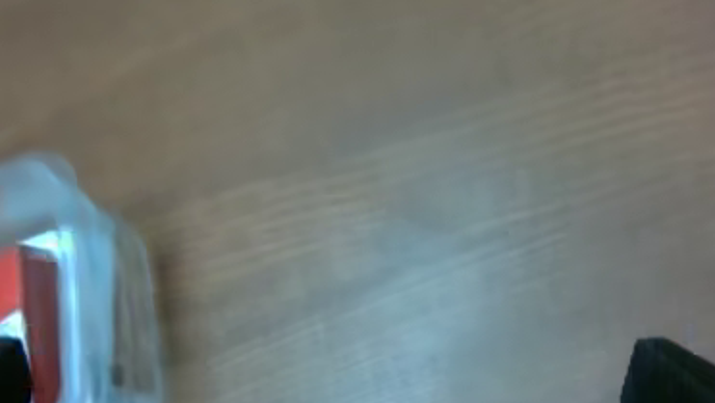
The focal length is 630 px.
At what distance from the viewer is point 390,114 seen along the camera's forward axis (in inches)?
14.78

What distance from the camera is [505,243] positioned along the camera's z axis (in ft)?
1.110

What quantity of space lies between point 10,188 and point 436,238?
0.217 m

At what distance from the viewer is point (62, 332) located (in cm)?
25.7

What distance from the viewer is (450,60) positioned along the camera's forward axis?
1.246 ft

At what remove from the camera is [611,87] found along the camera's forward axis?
356 mm

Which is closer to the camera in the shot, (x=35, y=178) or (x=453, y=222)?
(x=35, y=178)

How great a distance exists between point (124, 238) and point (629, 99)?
0.288 meters

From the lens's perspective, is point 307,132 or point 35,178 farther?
point 307,132

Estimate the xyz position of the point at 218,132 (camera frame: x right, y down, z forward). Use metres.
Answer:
(-0.089, -0.045, 0.393)

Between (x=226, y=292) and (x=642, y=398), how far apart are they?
288 millimetres

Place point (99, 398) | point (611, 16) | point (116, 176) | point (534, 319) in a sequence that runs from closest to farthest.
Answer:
point (99, 398)
point (534, 319)
point (611, 16)
point (116, 176)

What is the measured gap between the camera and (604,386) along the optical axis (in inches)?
12.18

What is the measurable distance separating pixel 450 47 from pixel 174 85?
0.602 ft

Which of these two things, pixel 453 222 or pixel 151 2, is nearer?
pixel 453 222

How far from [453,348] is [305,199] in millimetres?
116

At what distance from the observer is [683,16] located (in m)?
0.361

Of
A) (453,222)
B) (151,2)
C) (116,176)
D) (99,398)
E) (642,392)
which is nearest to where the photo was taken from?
(642,392)

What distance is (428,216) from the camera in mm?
351

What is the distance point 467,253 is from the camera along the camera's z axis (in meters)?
0.340

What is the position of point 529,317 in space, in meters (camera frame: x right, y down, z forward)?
(0.085, 0.057, 0.325)

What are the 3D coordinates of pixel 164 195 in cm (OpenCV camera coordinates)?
(-12.0, -0.4, 38.5)

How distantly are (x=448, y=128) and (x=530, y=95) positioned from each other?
0.167 ft
